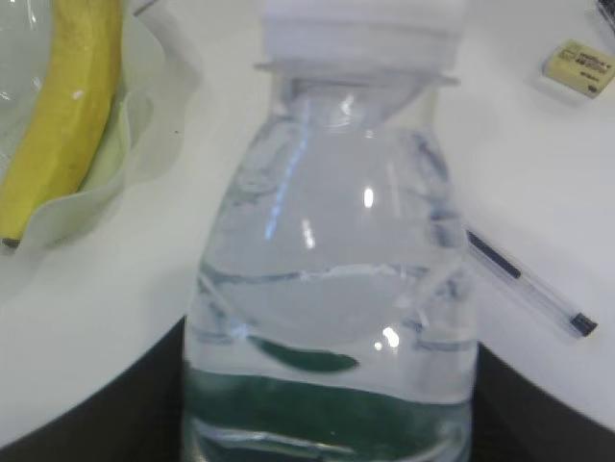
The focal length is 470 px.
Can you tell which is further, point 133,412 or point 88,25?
point 88,25

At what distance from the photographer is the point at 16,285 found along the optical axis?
0.932ft

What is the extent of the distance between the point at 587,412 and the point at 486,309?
2.20 inches

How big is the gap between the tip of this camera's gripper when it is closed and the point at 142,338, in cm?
16.3

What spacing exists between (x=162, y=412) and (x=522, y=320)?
0.190 meters

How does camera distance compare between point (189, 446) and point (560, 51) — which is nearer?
point (189, 446)

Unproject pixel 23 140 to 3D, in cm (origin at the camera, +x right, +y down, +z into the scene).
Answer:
(-17.2, -4.5, 28.7)

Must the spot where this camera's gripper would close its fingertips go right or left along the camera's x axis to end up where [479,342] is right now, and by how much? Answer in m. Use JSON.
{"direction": "right", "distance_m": 0.076}

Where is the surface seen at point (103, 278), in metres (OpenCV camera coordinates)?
(-0.118, 0.037, 0.274)

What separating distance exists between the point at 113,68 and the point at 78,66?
0.022 metres

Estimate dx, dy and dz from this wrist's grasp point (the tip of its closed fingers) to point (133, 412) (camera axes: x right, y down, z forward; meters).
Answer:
(-0.029, -0.001, -0.047)

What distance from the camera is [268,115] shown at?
303 millimetres

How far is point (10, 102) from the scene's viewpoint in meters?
0.350

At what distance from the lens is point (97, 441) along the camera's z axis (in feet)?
0.216

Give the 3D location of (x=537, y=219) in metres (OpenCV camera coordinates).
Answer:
(0.116, 0.003, 0.240)

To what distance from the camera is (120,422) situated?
2.81 inches

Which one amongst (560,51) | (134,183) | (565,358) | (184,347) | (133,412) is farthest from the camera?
(134,183)

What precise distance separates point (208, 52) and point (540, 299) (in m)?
0.268

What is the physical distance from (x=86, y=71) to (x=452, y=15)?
0.235 m

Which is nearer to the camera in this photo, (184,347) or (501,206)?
(184,347)

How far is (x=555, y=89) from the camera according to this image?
0.894 feet

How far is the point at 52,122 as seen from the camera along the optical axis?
285 millimetres

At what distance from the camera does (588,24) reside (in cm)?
28.9

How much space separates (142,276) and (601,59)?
0.927 feet

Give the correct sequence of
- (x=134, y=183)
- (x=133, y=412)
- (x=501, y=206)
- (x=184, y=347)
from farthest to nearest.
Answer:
(x=134, y=183) > (x=501, y=206) > (x=184, y=347) > (x=133, y=412)

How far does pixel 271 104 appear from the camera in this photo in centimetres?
30.6

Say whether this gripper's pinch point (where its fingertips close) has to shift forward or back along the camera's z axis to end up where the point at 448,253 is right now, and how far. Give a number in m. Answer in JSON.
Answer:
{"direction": "forward", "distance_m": 0.118}
